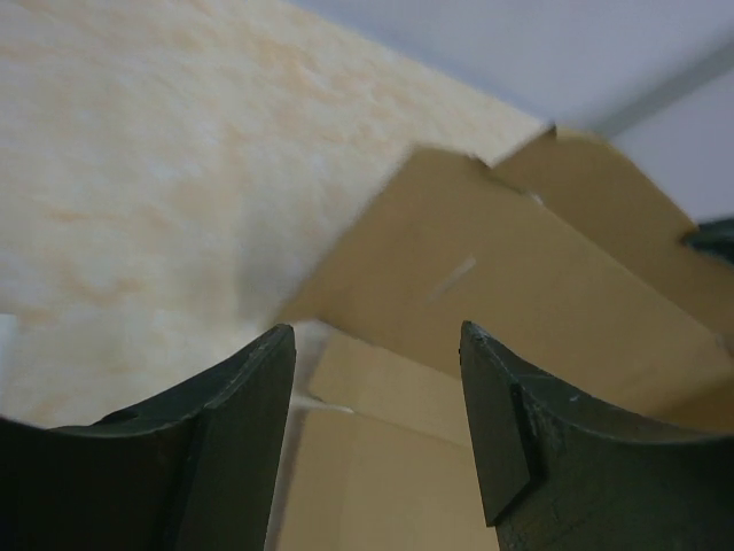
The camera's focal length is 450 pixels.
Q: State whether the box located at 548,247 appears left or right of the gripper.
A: In this image, the box located at 548,247 sits on the gripper's right.
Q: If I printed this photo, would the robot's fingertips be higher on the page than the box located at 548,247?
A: No.
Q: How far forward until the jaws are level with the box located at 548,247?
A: Depth-wise, along the approach, the box located at 548,247 lies in front of the fingers by 0.139m.
